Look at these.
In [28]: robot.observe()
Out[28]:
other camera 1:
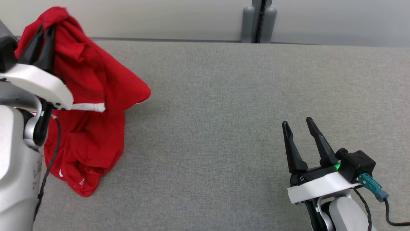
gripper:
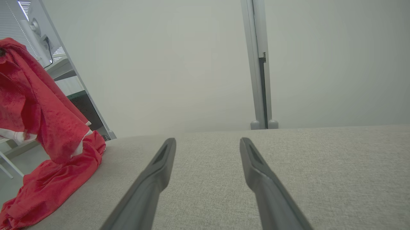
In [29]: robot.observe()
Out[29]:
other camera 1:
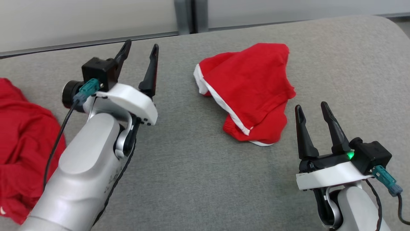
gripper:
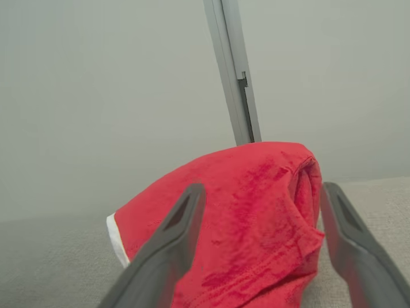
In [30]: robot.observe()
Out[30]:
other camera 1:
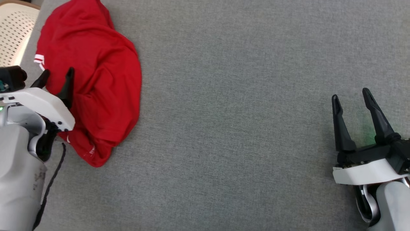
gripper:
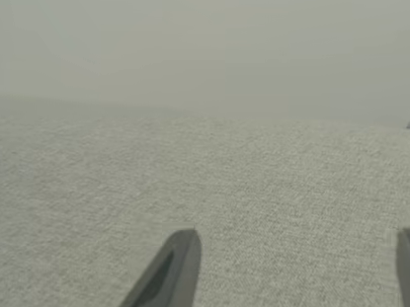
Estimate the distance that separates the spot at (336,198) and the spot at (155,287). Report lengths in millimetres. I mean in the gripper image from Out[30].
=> 119
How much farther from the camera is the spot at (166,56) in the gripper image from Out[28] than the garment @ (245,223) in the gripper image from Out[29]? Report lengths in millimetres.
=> 465
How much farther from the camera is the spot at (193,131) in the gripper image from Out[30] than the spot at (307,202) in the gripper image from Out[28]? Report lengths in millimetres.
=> 118
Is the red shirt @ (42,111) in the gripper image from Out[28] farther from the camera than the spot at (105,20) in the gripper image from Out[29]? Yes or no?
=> No.
